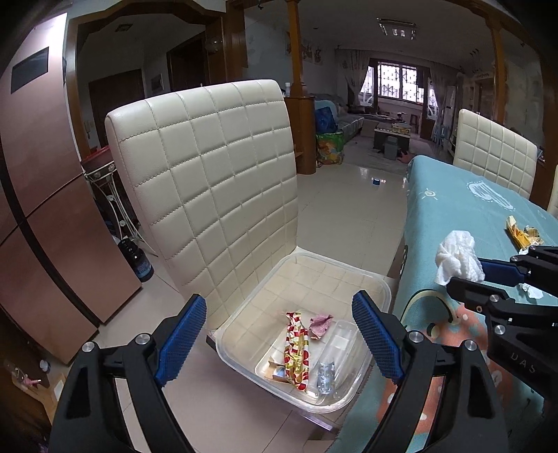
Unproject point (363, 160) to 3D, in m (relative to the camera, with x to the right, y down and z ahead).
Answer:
(1.158, -1.054, 2.656)

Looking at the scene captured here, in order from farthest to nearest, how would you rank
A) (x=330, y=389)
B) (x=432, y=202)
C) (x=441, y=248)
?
(x=330, y=389)
(x=432, y=202)
(x=441, y=248)

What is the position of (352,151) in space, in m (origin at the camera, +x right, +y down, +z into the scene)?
(1.132, -1.323, 2.986)

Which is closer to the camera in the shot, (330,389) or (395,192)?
(330,389)

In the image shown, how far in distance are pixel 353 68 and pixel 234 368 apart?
6.260m

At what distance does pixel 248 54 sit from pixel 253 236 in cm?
258.8

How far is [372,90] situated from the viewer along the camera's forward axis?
4245mm

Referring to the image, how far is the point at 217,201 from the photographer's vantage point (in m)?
0.377

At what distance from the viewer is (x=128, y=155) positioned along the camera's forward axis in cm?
21.8

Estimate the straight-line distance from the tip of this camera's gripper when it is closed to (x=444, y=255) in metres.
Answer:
0.132

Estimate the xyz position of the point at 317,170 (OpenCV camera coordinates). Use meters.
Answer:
(0.445, -0.765, 2.369)

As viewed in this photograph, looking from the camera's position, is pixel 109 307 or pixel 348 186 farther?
pixel 348 186

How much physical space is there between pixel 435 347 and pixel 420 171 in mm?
502

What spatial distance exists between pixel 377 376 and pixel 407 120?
6.081 metres

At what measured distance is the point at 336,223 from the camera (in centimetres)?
155.6

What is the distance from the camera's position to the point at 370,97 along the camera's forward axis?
4397 millimetres

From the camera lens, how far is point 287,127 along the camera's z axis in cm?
45.8

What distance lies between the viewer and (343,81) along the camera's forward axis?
4.391 meters

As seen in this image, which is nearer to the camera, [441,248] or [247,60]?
[441,248]

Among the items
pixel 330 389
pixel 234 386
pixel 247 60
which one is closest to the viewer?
pixel 330 389

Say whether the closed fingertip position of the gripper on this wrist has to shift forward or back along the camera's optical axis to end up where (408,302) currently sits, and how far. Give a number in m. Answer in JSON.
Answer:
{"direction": "forward", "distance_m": 0.055}

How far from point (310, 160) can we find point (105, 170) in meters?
1.962

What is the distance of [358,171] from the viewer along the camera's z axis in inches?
91.65

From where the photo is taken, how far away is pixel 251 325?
49.0cm

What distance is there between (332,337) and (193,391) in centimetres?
70.9

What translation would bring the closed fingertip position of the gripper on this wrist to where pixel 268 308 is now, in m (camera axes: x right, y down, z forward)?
(-0.027, 0.149, 0.397)

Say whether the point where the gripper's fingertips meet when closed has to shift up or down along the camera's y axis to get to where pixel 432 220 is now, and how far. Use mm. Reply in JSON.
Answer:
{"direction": "up", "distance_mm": 60}
